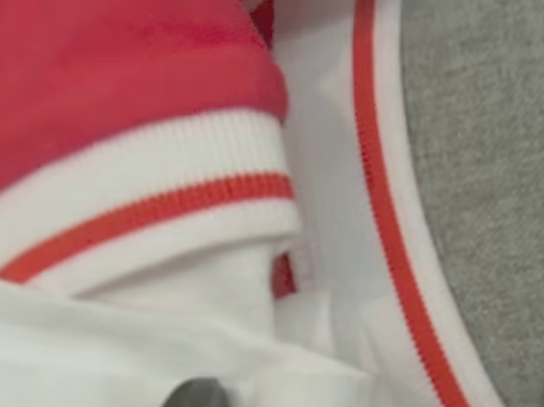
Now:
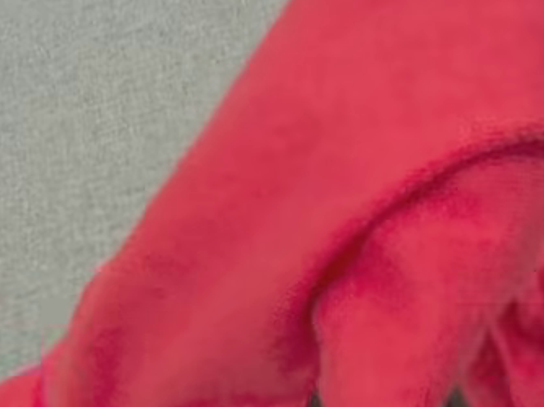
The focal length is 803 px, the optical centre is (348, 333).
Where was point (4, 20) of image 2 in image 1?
out of view
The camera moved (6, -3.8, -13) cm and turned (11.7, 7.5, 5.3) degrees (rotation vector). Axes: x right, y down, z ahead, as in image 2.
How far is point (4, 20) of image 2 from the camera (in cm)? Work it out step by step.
Match in image 1: out of view, so can't triangulate
Depth by eye ~ 34.3 cm
